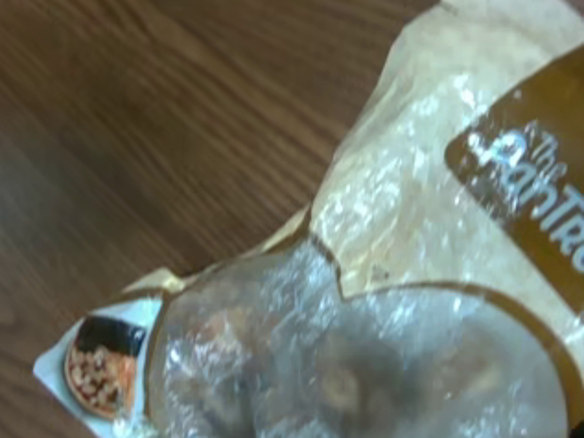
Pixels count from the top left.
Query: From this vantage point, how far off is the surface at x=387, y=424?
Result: About 7.2 inches from the camera.
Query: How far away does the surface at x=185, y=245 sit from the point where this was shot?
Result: The surface at x=185, y=245 sits about 9.9 inches away.
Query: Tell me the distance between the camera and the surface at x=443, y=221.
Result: About 7.2 inches from the camera.
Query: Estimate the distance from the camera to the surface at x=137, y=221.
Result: Depth: 10.4 inches.
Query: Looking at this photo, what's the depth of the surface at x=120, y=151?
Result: The depth is 10.7 inches.
